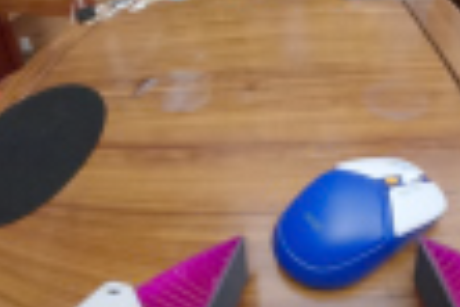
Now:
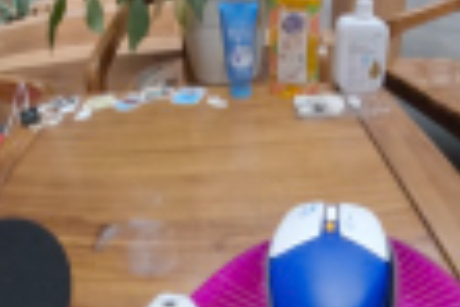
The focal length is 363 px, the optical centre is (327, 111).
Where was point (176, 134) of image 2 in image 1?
[225, 12]
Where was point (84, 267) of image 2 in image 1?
[120, 111]
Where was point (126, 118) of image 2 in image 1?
[179, 4]
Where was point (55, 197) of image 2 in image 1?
[103, 65]
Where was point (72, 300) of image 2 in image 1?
[101, 138]
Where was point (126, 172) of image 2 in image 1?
[174, 40]
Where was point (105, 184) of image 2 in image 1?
[153, 50]
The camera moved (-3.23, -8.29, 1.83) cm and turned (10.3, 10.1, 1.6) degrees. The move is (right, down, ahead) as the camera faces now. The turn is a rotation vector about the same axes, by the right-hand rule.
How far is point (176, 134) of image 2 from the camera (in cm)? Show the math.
In image 1: (225, 12)
Lens distortion: too large to triangulate
Estimated depth ≈ 47.4 cm
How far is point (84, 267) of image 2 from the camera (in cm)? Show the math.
In image 1: (120, 111)
Lens distortion: too large to triangulate
Estimated depth ≈ 24.9 cm
